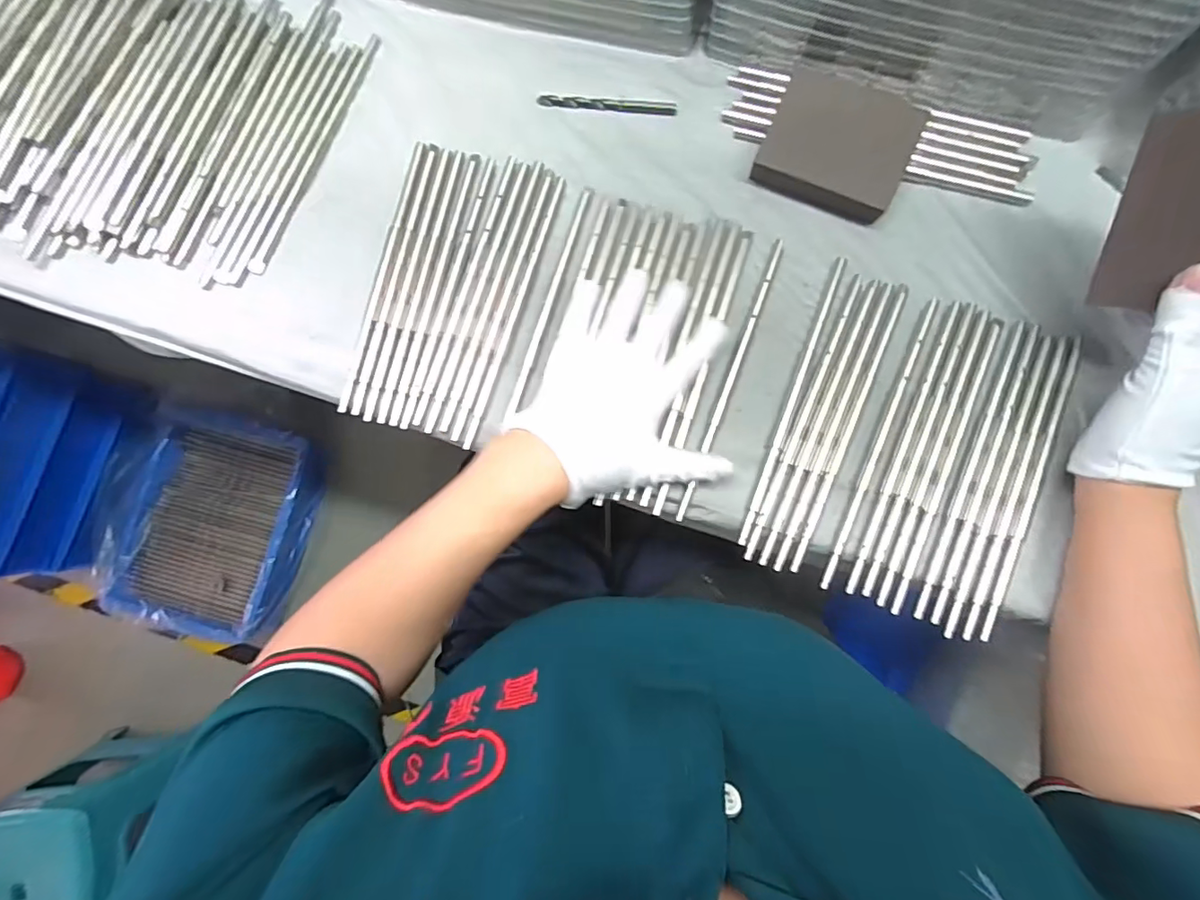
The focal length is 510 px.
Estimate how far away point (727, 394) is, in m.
0.35
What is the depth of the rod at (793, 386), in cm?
35.1
